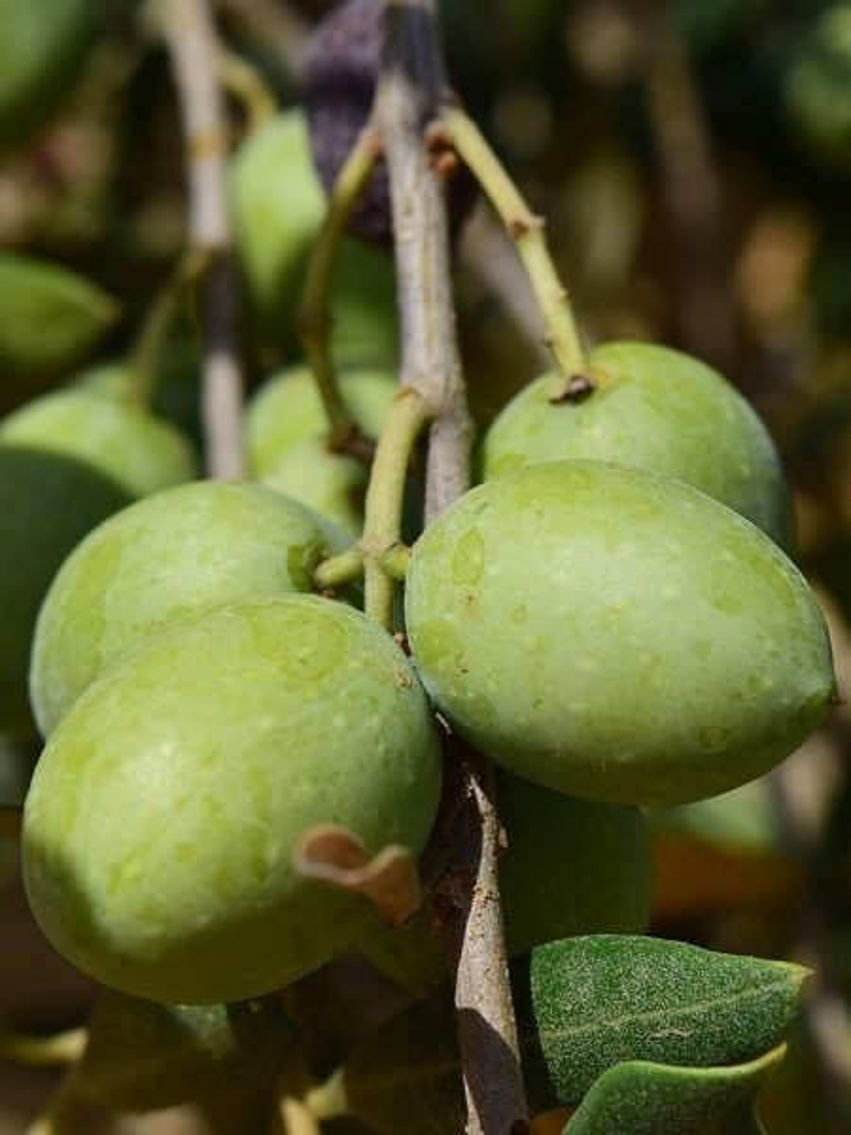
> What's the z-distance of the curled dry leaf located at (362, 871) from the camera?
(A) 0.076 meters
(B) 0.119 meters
B
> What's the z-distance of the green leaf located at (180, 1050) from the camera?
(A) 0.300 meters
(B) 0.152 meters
B
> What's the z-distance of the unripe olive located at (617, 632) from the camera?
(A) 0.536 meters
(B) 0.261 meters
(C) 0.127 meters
C
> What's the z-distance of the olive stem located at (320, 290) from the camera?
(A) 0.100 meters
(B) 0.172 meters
B
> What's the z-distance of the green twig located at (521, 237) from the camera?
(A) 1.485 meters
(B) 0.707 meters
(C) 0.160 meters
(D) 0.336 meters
C
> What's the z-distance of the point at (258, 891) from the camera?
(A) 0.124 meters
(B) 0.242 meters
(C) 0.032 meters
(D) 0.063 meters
A
